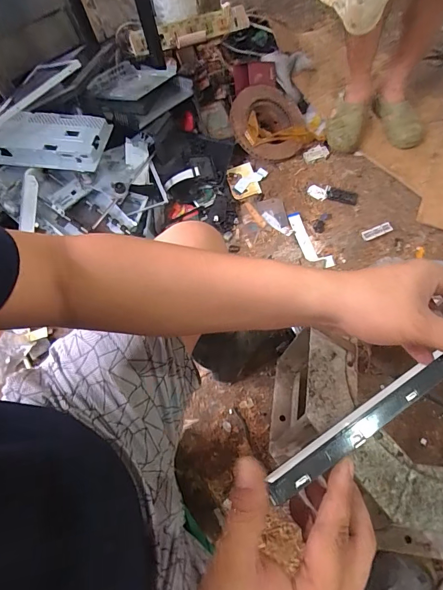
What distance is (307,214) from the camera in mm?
1101

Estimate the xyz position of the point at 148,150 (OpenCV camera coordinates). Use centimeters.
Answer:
(-20.4, -41.7, 107.5)

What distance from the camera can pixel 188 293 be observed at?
0.938ft

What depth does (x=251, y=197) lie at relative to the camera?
3.688 ft

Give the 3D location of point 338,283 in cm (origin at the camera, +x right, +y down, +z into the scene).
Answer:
(8.6, -0.8, 26.0)

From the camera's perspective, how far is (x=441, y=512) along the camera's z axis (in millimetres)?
436

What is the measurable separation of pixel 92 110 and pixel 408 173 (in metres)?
0.95

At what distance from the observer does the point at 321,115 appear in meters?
1.21

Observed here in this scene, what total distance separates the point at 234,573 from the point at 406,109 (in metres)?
1.30

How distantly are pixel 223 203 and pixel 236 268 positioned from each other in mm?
889

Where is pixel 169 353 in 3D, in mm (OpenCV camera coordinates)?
(-64, 74, 476)

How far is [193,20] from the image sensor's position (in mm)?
1207

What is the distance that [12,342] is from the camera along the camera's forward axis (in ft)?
3.18

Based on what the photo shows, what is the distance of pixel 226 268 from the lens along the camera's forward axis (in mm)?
280

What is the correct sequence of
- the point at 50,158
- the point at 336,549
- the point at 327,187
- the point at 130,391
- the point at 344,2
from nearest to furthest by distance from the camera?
the point at 336,549
the point at 130,391
the point at 344,2
the point at 50,158
the point at 327,187

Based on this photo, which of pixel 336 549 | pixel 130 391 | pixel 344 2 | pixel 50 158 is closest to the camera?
pixel 336 549

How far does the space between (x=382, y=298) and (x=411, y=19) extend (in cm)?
106.8

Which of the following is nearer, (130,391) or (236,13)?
(130,391)

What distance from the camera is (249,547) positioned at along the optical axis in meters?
0.21

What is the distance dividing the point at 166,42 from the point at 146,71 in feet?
0.52

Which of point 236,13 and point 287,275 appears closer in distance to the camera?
point 287,275

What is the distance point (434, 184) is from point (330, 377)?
83.4 centimetres

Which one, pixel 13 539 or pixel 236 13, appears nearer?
pixel 13 539
